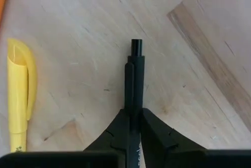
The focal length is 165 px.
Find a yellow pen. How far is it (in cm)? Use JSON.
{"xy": [19, 101], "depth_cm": 9.3}
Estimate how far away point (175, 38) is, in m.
0.079
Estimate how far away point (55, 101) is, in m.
0.092
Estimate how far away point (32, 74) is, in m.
0.089
